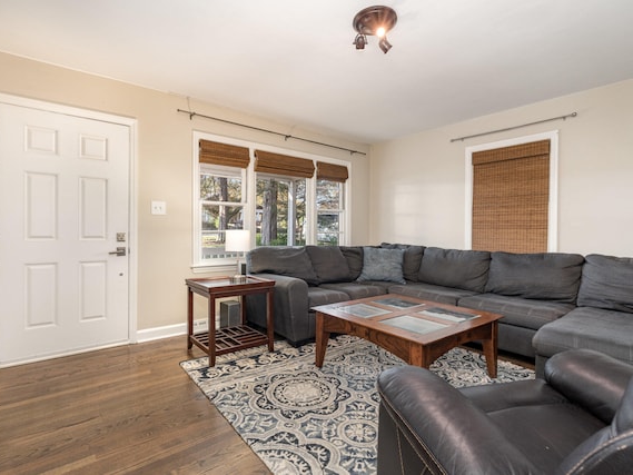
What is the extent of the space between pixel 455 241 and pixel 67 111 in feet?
13.9

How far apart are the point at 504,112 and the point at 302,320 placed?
318cm

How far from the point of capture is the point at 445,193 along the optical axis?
4266 millimetres

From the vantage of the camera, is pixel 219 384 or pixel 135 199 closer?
pixel 219 384

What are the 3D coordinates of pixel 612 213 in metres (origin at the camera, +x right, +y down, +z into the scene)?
(2.68, -0.22, 3.05)

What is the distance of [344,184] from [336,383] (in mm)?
3212

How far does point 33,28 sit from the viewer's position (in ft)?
7.29

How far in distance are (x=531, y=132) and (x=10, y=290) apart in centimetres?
501

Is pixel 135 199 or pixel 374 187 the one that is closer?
pixel 135 199

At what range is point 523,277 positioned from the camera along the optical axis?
10.5 ft

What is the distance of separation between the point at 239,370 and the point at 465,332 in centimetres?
164

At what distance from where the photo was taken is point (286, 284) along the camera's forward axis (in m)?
3.03

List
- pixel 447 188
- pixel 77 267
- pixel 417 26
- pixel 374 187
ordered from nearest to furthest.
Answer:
1. pixel 417 26
2. pixel 77 267
3. pixel 447 188
4. pixel 374 187

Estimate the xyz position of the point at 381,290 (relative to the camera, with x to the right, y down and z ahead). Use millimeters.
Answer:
(719, 597, 3716)

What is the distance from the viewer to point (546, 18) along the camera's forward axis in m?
2.10

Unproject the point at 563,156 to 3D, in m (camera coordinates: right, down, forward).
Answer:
(2.45, -0.81, 3.32)

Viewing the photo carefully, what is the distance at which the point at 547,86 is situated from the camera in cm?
307

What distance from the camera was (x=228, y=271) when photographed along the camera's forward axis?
12.3 feet

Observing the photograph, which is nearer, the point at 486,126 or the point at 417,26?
the point at 417,26

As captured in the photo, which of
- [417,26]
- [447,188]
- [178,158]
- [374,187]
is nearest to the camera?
[417,26]

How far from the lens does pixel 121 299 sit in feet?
10.1

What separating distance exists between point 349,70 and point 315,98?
0.66 m

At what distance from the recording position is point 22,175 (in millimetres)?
2620
